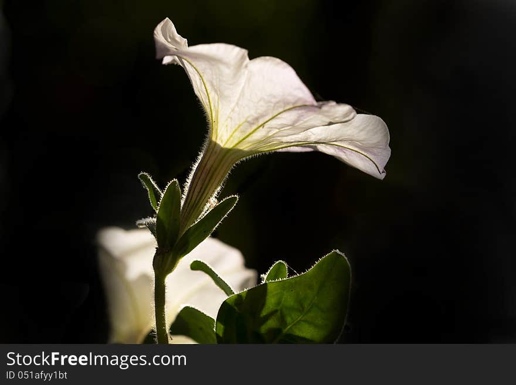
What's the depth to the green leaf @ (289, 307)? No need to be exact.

around 18cm

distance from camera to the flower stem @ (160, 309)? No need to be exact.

around 18cm

